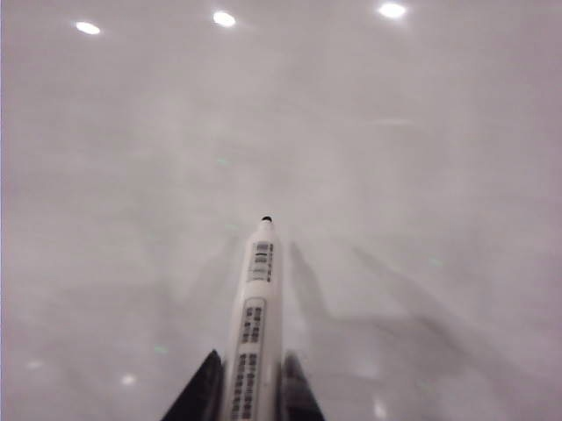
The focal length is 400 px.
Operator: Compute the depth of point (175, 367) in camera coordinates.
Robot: It's roughly 0.264m from the lens.
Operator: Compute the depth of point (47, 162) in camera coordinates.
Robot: It's roughly 0.261m from the lens.
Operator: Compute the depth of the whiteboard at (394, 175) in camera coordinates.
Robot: It's roughly 0.205m from the lens.
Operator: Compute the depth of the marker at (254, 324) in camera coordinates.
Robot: It's roughly 0.106m from the lens.
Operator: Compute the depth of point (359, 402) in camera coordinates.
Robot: It's roughly 0.232m from the lens.
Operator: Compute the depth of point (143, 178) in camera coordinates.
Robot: It's roughly 0.244m from the lens.
